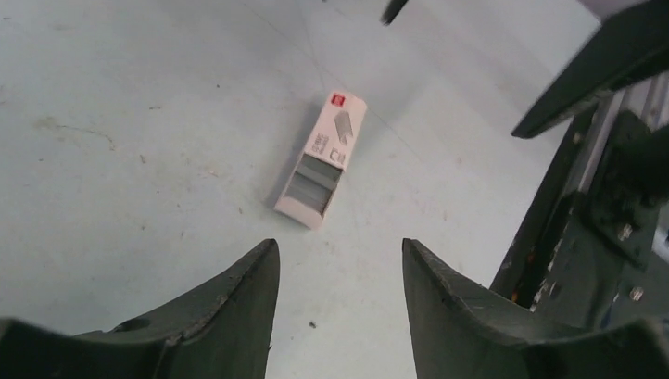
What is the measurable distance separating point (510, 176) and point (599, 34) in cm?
16.9

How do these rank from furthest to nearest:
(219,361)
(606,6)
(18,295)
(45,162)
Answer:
(606,6) > (45,162) > (18,295) > (219,361)

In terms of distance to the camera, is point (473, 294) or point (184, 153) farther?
point (184, 153)

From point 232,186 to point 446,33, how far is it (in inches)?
10.94

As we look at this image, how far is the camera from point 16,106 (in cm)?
22.1

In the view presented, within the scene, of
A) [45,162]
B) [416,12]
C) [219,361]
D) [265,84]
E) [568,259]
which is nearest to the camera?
[219,361]

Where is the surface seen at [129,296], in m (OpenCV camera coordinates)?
(-0.102, 0.053, 0.198)

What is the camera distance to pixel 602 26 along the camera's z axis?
0.18 m

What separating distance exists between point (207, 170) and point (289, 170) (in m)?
0.05

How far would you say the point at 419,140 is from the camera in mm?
319

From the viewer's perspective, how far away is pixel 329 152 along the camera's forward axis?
25.7 cm

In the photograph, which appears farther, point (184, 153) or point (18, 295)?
point (184, 153)

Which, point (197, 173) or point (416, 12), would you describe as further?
point (416, 12)

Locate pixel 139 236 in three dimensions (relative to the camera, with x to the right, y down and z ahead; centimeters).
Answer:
(-10.4, 2.5, 21.3)

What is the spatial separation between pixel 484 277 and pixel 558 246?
0.283 ft

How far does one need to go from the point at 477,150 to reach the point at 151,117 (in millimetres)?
252

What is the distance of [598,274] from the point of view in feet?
1.04

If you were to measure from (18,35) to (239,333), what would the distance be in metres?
0.25

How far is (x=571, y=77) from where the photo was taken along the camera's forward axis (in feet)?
0.59

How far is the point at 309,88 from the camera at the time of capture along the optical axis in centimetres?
30.2

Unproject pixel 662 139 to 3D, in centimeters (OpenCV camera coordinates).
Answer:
(29.4, -4.5, 34.7)

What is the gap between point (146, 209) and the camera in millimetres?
220

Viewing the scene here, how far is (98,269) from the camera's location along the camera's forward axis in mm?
199
